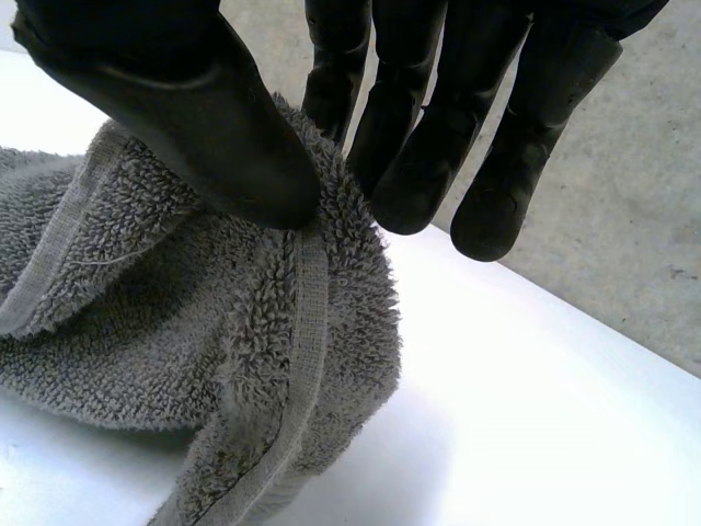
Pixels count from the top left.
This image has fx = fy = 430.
What distance is there between point <629, 248> and point <504, 467>, in centimetres?
41.9cm
What's the depth to point <640, 462>, in centimetres?
35.0cm
From where this photo was taken, how far away is point <171, 449>, in centimetres?
20.1cm
Need depth of point <629, 248> from the camera. (in centimetres)
56.9cm
Of the two, point <589, 286> and point <504, 467>, which one is farther back?
Point <589, 286>
Estimate how far from the lens point <559, 298> is. (in centimetres)
62.4cm
